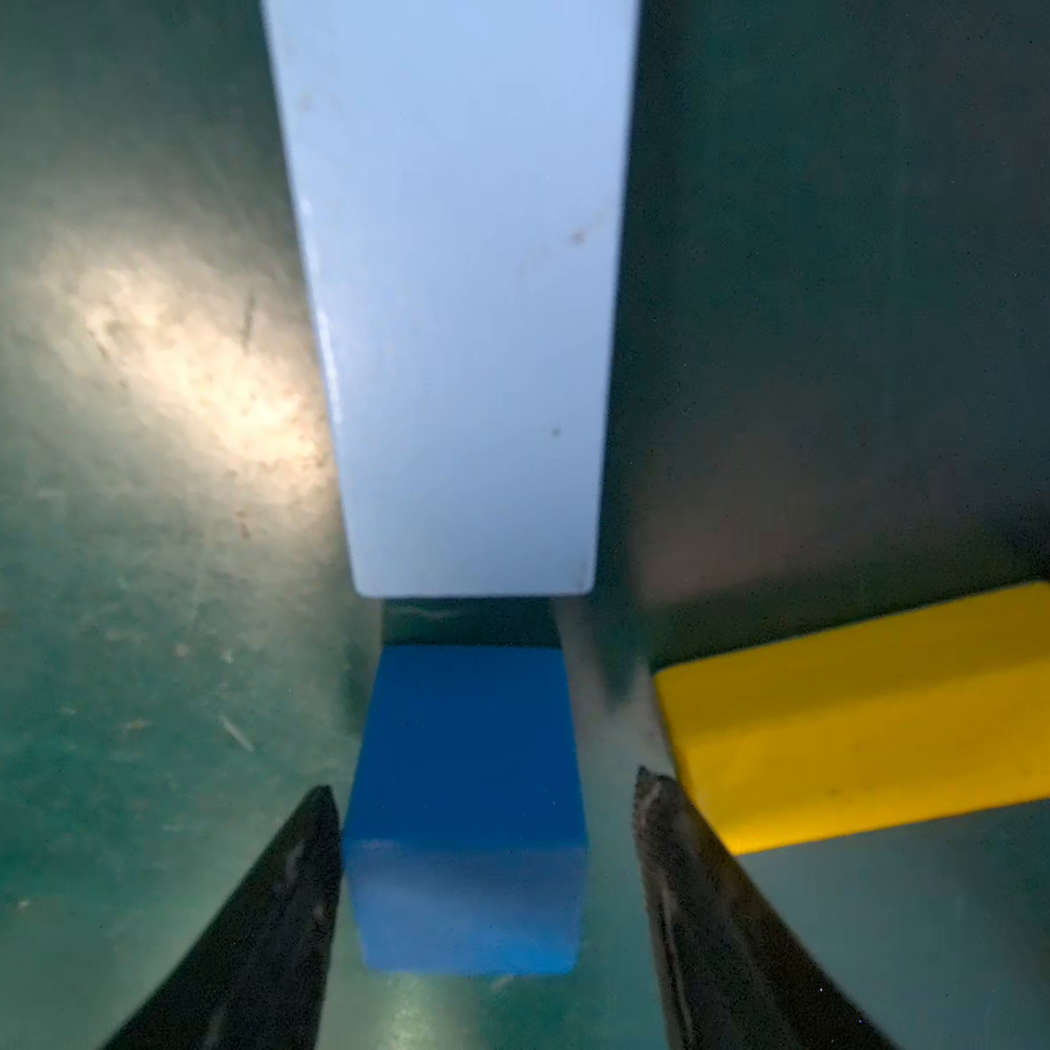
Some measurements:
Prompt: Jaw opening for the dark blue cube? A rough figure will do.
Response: 0.03 m

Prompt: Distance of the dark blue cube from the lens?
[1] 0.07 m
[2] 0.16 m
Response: 1

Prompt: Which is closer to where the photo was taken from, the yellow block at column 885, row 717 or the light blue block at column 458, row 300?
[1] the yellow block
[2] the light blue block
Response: 2

